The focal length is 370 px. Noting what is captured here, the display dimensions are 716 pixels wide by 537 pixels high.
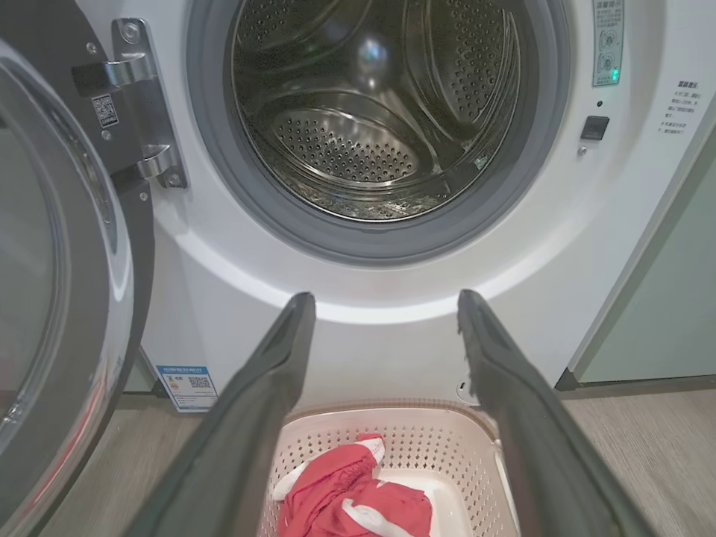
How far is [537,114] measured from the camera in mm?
324

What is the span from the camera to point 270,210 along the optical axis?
1.298ft

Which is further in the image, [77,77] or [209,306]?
[209,306]

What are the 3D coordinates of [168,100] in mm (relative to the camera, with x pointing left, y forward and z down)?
(164, 327, -146)

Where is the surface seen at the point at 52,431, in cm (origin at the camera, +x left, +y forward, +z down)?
(16.7, 21.2, 8.9)

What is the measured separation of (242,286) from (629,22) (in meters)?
0.455

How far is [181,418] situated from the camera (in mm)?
638

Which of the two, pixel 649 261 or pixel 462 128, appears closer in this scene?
pixel 649 261

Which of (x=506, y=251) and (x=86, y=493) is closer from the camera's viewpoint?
(x=506, y=251)

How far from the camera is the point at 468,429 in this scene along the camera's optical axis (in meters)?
0.470

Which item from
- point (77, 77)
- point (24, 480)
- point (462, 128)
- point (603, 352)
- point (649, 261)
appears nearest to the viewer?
point (24, 480)

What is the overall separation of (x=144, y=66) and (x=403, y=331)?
1.262ft

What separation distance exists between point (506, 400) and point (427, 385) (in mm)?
520

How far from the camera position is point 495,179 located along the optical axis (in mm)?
380

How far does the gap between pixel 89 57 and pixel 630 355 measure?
728 mm

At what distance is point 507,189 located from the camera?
1.224ft

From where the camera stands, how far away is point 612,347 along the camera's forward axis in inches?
20.49

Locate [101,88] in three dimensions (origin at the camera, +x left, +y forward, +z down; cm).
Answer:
(18.8, 27.8, -13.2)

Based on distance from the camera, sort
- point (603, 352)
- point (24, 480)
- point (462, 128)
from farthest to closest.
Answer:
1. point (462, 128)
2. point (603, 352)
3. point (24, 480)

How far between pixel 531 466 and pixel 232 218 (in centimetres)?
38.7

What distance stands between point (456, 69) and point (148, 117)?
52.1 centimetres

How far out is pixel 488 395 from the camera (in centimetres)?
8.3

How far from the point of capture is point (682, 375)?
1.897 feet
